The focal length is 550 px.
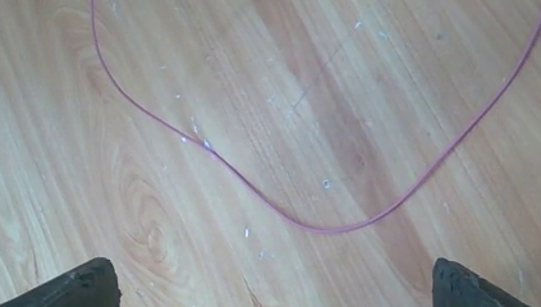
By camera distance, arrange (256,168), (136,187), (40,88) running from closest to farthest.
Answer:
(256,168) → (136,187) → (40,88)

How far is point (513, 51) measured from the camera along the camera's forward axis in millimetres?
177

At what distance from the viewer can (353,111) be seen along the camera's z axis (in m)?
0.20

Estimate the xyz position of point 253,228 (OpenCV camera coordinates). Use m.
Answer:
(-0.007, 0.031, 0.222)

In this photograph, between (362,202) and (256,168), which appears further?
(256,168)

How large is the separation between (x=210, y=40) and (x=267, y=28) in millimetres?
27

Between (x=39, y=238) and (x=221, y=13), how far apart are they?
0.491ft

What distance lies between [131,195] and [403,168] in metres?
0.13

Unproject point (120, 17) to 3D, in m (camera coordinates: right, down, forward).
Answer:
(-0.066, -0.060, 0.254)

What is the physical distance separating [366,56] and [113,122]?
0.12 meters

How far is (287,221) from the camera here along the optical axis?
0.21 metres

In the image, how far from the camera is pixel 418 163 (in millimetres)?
190

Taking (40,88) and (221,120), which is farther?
(40,88)

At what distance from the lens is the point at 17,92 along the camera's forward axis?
287 mm

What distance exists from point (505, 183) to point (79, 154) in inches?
7.51

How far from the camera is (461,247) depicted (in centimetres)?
18.3

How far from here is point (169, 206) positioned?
0.793ft

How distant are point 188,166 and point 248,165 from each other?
0.03m

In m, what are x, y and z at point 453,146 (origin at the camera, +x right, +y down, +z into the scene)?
(0.062, -0.002, 0.184)

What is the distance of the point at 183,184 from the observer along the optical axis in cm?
23.8

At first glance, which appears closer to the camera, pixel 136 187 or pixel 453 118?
pixel 453 118

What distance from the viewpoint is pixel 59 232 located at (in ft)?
0.90

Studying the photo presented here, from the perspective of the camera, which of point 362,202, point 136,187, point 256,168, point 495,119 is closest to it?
point 495,119
